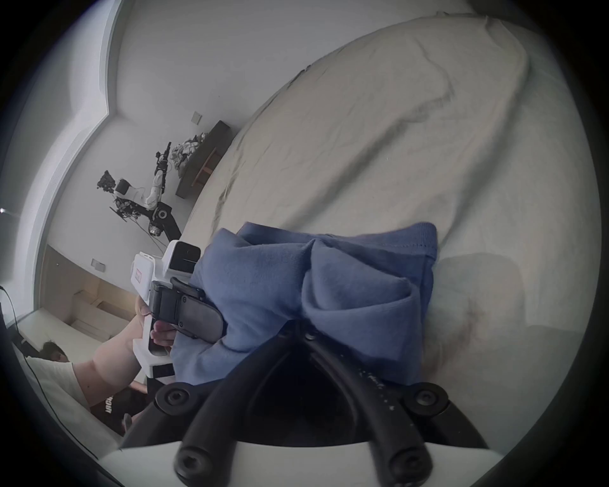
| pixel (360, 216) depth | 12.0 cm |
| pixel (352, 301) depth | 8.3 cm |
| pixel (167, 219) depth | 134.7 cm |
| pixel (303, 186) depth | 18.6 cm |
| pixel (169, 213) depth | 134.7 cm |
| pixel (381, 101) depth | 15.5 cm |
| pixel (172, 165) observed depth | 166.1 cm |
